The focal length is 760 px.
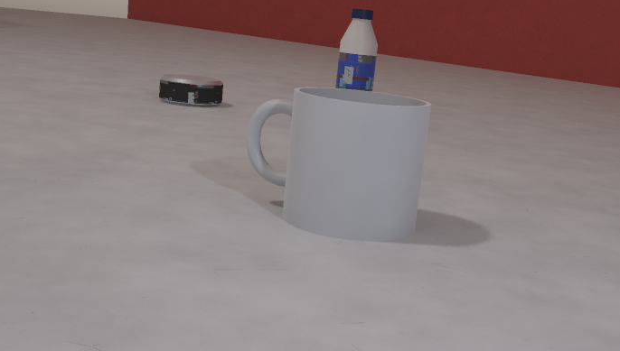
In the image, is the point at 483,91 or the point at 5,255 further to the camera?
the point at 483,91

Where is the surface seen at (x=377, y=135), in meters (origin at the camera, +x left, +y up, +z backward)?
(-0.040, 0.024, -0.454)

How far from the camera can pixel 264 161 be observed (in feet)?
1.729

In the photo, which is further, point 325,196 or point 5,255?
point 325,196

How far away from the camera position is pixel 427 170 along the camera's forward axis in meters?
0.726

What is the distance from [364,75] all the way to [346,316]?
0.741 metres

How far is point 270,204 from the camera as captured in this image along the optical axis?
53.5cm

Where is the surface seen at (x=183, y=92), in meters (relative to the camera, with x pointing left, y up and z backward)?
(0.166, 0.110, -1.012)

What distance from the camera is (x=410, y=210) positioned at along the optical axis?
1.583 ft

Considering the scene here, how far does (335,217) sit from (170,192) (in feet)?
0.450

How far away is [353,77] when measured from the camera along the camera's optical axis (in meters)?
1.052

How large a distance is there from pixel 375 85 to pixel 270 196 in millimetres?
1210

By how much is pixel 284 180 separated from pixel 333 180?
6.6cm

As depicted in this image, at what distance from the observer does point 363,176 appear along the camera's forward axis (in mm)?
459

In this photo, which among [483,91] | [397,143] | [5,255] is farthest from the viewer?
[483,91]

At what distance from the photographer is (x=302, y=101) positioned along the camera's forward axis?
1.548 ft

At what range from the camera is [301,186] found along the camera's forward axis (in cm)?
47.6

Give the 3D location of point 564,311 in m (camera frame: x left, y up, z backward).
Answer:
(-0.127, -0.068, -0.376)

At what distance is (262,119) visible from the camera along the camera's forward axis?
0.521 m

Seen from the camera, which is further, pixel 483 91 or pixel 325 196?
pixel 483 91

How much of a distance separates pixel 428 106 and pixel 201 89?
0.585 metres

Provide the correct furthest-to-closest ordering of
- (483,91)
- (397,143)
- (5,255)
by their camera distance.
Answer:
(483,91) > (397,143) > (5,255)
